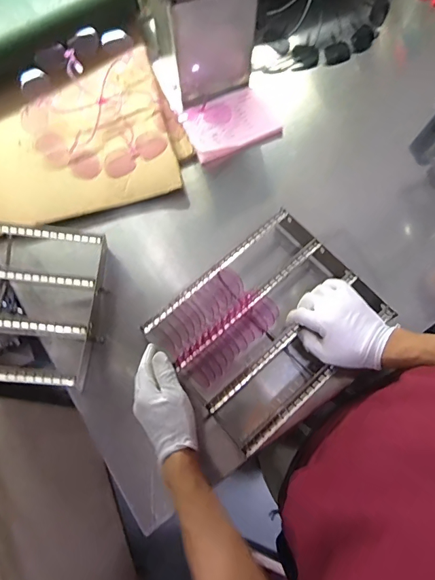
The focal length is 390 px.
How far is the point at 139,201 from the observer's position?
704 millimetres

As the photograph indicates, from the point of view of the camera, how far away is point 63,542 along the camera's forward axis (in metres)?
0.774

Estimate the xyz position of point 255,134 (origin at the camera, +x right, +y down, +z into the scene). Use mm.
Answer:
(74, -299, 754)

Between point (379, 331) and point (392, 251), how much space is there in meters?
1.034

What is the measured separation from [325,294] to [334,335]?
6.6cm

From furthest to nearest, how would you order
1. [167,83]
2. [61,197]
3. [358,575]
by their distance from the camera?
[167,83] > [61,197] > [358,575]

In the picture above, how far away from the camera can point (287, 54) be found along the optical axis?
2.692 ft

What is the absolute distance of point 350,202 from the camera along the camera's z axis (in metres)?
1.442

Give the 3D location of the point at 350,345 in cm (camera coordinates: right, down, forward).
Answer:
(17.8, 7.4, 52.7)

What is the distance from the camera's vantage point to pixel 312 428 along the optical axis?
63.5cm

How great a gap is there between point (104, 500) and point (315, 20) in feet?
4.082

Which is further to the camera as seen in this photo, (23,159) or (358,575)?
(23,159)

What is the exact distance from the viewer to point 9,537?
2.039 feet

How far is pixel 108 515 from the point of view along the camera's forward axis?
3.397 ft

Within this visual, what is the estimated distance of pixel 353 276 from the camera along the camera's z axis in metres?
0.611

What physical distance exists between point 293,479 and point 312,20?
0.866 meters

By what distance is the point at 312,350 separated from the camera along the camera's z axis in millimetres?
569

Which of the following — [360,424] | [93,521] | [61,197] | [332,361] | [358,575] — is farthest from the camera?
[93,521]

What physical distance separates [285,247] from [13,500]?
2.179ft

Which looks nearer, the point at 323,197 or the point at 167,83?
the point at 167,83

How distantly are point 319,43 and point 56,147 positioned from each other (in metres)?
0.582

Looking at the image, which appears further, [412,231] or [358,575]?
[412,231]

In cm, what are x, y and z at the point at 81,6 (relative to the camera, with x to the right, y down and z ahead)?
(-25.6, -53.3, 73.8)
